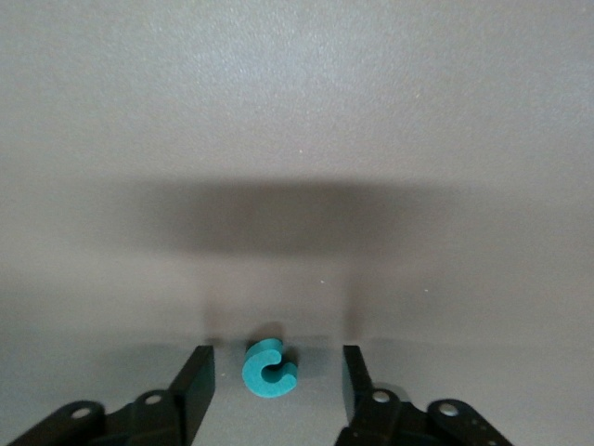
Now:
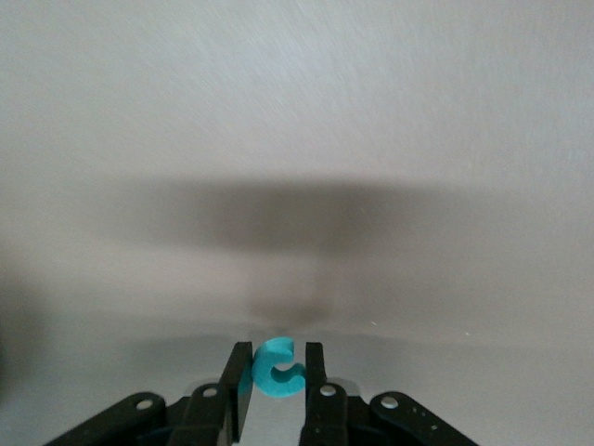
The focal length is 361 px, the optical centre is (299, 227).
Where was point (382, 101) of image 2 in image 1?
[314, 21]
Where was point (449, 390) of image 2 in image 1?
[410, 356]
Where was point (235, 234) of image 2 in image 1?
[156, 184]
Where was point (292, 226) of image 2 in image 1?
[221, 172]
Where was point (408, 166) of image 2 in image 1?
[348, 98]
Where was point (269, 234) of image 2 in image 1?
[196, 182]
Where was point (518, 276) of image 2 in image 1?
[478, 222]
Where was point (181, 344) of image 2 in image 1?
[106, 314]
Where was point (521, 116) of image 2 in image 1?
[471, 36]
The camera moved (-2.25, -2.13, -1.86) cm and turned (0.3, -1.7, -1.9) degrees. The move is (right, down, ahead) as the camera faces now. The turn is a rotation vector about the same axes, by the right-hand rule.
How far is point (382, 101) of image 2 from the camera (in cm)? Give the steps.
Match in image 1: (314, 21)
Lens distortion: small
With the camera's turn undone = (314, 21) rotated by (-0.3, 1.7, 1.9) degrees = (331, 24)
Parallax in y = 24 - 101 = -77 px
Pixels from centre = 24 - 227 = -203 px
Depth = (focal length * move down - pixels from centre * move ahead) / parallax = (361 * (-2.13) - (-203) * (-1.86)) / (-77) = (-768.93 - 377.58) / (-77) = -1146.51 / (-77) = 14.9 cm
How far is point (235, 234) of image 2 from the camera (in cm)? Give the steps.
Match in image 1: (156, 184)
Lens distortion: small
With the camera's turn undone = (156, 184) rotated by (-0.3, 1.7, 1.9) degrees = (170, 182)
Parallax in x = 170 - 235 = -65 px
Pixels from centre = 170 - 299 = -129 px
Depth = (focal length * move right - pixels from centre * move ahead) / parallax = (361 * (-2.25) - (-129) * (-1.86)) / (-65) = (-812.25 - 239.94) / (-65) = -1052.19 / (-65) = 16.2 cm
